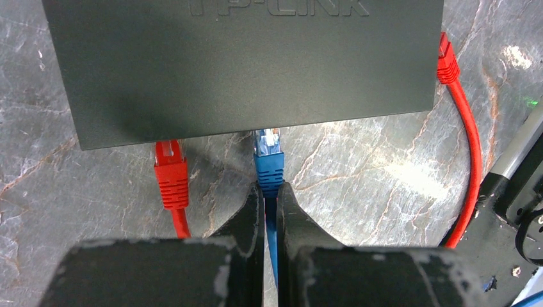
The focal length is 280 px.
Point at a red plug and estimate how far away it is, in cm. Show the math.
Pixel: (170, 161)
Opposite edges: (160, 191), (187, 187)
Size in pixels = sqrt((187 - 160)^2 + (191 - 187)^2) = 27 px
Real size ≈ 1.1 cm
Depth = focal length * real size / size in pixels = 280 * 1.1 / 27 = 11.4 cm
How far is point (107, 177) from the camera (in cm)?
12.8
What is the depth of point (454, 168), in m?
0.196
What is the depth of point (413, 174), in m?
0.185
